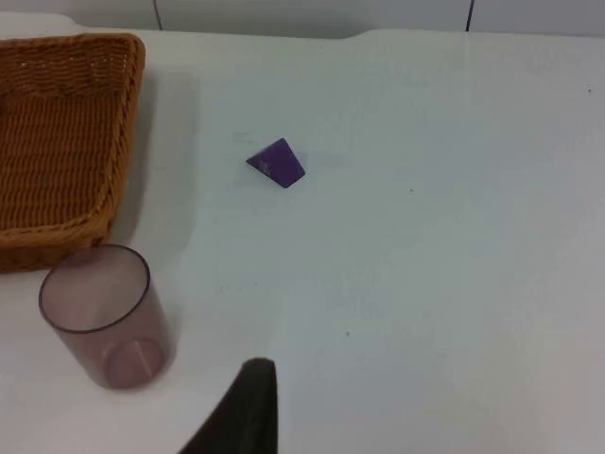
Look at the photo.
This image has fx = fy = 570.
What's the range from the camera to the spot at [512, 365] (cm)? Format: JSON
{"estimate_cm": 42.1}

What's the camera depth reading for the spot at [583, 155] (cm)? Format: JSON
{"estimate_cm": 56.7}

How far is the spot at [326, 152] away from the spot at [250, 332] (cm)? Format: JSON
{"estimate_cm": 22.2}

Is the spot at [462, 29] more remote from the camera than the spot at [269, 173]? Format: JSON
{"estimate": true}

Identify whichever of the spot at [250, 332] and the spot at [346, 52] lies farther from the camera. Format: JSON
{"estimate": "spot at [346, 52]"}

